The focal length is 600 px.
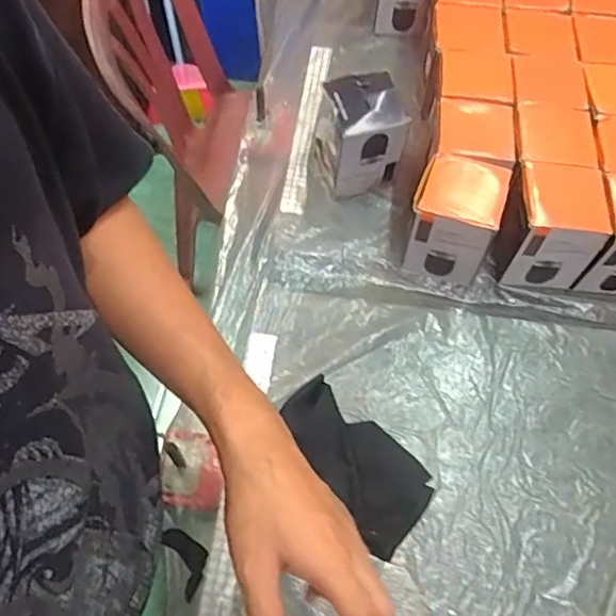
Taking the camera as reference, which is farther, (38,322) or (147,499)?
(147,499)

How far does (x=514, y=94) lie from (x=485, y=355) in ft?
1.07

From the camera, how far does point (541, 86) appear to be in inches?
29.33

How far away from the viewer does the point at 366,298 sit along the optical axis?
0.75 meters

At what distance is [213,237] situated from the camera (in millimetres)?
1370

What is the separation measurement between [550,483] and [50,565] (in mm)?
523

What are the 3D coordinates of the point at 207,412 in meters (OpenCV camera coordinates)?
(-0.064, 0.067, 0.385)

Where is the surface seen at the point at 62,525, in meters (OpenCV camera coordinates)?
(-0.122, 0.108, 0.299)

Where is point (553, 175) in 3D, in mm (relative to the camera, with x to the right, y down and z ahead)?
(287, -155, 703)

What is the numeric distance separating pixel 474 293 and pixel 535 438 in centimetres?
19.3

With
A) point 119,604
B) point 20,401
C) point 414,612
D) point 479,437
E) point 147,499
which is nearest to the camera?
point 20,401

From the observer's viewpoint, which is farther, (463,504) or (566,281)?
(566,281)

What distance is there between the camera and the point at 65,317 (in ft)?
0.93

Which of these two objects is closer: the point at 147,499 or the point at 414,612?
the point at 147,499

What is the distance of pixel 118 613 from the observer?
372mm

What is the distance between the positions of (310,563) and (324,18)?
0.94m

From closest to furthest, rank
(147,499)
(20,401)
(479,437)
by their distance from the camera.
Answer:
(20,401) → (147,499) → (479,437)

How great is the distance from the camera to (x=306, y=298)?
0.75 meters

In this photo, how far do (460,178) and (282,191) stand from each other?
0.25m

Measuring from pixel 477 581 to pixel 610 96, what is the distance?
62.7 cm

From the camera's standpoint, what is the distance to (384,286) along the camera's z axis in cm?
76.8

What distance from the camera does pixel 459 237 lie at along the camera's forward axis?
680 millimetres

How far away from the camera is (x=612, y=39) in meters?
0.80
